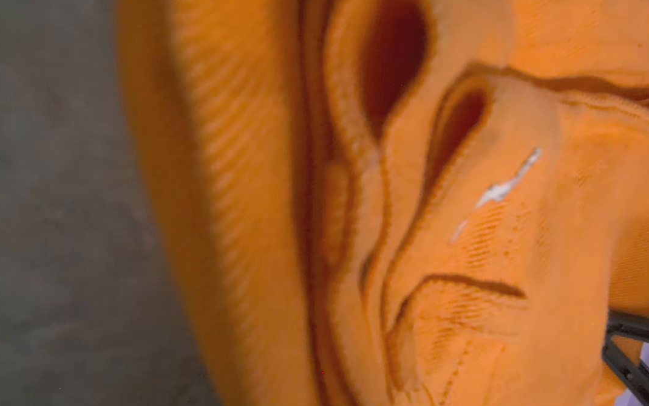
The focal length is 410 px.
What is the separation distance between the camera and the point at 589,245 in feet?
0.479

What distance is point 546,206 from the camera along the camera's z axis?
114 millimetres

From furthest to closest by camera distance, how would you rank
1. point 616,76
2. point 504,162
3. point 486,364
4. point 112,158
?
point 616,76
point 486,364
point 504,162
point 112,158

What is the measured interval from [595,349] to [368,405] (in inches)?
5.61

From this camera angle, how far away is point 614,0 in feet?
0.378

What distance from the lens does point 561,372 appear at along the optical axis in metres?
0.149

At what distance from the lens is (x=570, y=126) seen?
0.120m

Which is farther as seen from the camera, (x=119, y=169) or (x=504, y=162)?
(x=504, y=162)

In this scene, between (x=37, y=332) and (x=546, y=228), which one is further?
(x=546, y=228)

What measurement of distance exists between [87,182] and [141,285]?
1.9 centimetres

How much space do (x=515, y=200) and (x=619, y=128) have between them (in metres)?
0.070

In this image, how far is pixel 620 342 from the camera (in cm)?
21.9

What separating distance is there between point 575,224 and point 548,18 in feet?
0.227

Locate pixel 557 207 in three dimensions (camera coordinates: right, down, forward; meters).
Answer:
(0.071, 0.001, 0.122)

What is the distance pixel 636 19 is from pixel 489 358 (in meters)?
0.115

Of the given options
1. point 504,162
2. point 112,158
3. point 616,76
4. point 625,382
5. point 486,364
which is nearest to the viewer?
point 112,158

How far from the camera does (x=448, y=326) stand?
9.9cm

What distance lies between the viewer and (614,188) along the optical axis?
0.152m

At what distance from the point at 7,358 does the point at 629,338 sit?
252 millimetres

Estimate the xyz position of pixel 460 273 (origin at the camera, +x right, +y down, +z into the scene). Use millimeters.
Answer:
(33, 15, 99)

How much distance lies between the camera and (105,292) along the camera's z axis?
63 mm

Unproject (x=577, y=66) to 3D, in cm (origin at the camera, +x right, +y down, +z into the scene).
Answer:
(8.0, -4.0, 12.2)
